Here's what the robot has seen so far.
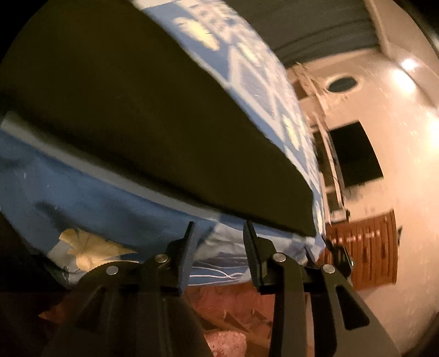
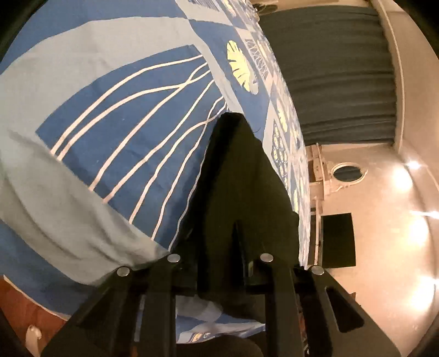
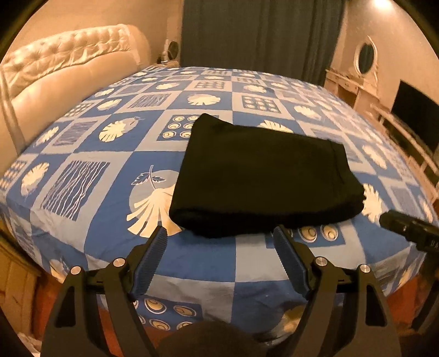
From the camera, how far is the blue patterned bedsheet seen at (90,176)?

Its depth is about 28.0cm.

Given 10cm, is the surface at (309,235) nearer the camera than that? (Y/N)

N

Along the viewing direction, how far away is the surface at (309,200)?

21.4cm or so.

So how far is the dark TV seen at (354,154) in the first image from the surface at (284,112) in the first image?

Just about 152.8cm.

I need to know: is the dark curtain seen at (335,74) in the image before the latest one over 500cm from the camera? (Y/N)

N

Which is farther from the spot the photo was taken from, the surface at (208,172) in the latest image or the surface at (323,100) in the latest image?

The surface at (323,100) in the latest image is the farther one.

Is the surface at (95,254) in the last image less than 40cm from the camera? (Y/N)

Y

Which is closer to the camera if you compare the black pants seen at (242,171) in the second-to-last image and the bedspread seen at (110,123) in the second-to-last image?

The bedspread.

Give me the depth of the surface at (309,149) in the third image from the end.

The surface at (309,149) in the third image from the end sits about 77.8cm away.

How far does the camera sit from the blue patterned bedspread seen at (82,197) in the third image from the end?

Close to 8.7cm.

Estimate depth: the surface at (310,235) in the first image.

About 37.9cm.

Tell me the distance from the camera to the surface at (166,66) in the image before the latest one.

9.7cm, roughly.

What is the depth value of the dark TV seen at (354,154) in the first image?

Around 142.4cm.

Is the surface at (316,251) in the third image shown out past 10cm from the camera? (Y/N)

Y

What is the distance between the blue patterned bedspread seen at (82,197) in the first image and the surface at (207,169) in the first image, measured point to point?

~12.2cm

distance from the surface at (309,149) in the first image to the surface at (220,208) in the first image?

Just about 78.6cm.

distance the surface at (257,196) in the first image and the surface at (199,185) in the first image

About 10.4cm apart.

